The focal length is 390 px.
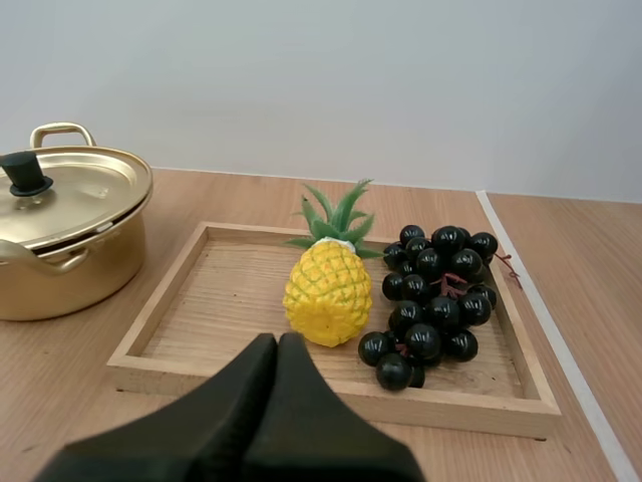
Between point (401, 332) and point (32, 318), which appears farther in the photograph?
point (32, 318)

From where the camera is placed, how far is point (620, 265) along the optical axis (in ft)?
1.193

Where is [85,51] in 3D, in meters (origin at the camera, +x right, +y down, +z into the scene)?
(-0.257, -0.209, 0.417)

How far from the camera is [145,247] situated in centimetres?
35.8

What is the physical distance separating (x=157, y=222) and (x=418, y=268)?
0.870ft

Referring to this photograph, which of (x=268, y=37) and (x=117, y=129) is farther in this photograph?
(x=117, y=129)

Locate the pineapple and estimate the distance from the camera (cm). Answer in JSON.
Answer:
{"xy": [327, 291], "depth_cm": 22.9}

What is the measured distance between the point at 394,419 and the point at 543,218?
31.3 cm

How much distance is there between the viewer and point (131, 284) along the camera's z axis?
1.041 ft

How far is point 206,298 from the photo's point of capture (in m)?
0.295

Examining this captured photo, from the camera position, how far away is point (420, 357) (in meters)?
0.227

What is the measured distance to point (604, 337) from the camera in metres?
0.289

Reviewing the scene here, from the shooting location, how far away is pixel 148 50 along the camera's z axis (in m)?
0.410

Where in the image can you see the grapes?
(436, 297)

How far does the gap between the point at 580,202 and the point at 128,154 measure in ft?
1.623

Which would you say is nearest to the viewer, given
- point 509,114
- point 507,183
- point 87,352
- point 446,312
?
point 446,312

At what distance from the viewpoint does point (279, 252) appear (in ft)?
1.132

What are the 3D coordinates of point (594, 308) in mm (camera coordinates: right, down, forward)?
(221, 52, 314)

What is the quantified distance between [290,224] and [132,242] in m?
0.152

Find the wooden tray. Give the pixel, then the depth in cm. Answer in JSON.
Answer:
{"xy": [201, 291], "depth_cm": 30.1}
